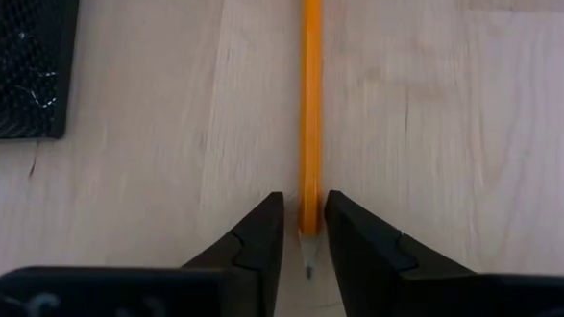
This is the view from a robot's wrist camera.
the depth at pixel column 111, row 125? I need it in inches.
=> Depth: 3.9 in.
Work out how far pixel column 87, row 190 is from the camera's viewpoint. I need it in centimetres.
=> Somewhere near 9.5 cm.
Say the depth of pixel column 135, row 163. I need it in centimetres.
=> Close to 9.6 cm.
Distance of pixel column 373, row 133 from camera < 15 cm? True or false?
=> true
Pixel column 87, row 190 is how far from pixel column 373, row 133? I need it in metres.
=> Around 0.090 m, point to point.
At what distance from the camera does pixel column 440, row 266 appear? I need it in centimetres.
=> Approximately 5.9 cm.
